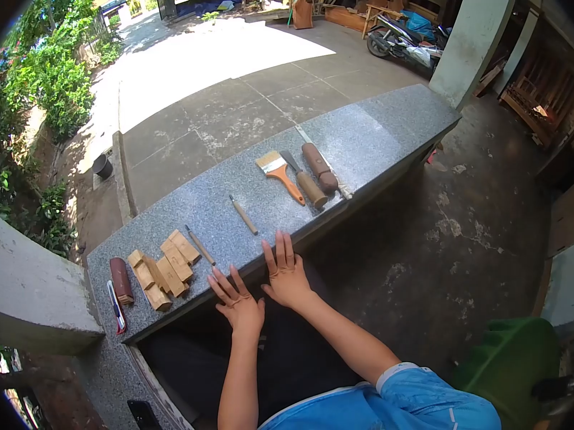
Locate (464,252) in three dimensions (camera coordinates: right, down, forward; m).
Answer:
(1.167, 0.248, 1.099)

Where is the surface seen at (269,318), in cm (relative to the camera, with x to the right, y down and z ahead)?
(-4.5, 24.7, 48.8)

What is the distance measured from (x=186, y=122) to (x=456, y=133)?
2.835m

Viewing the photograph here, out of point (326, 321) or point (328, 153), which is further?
point (328, 153)

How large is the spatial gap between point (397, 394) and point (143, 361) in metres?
0.589

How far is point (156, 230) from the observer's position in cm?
50.4

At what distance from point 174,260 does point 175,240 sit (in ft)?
0.190

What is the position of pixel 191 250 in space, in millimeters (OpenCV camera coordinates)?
(-221, 80, 471)

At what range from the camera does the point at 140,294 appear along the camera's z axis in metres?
0.427

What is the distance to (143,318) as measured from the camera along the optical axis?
15.86 inches

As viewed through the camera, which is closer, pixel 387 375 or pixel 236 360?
pixel 387 375

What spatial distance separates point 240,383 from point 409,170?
1.501 metres

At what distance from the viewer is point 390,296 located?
3.262 feet

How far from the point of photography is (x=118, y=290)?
0.389m

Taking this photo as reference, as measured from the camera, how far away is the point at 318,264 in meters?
1.078

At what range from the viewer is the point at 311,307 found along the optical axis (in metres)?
0.414

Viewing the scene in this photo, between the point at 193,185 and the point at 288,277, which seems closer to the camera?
the point at 288,277

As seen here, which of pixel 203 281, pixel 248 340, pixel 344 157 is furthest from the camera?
pixel 344 157

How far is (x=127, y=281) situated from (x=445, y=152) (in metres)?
2.198

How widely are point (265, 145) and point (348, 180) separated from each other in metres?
0.262

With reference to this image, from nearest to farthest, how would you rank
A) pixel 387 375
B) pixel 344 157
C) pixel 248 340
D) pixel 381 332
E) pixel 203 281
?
pixel 387 375 → pixel 248 340 → pixel 203 281 → pixel 344 157 → pixel 381 332

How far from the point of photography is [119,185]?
55.57 inches

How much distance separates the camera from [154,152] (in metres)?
1.738
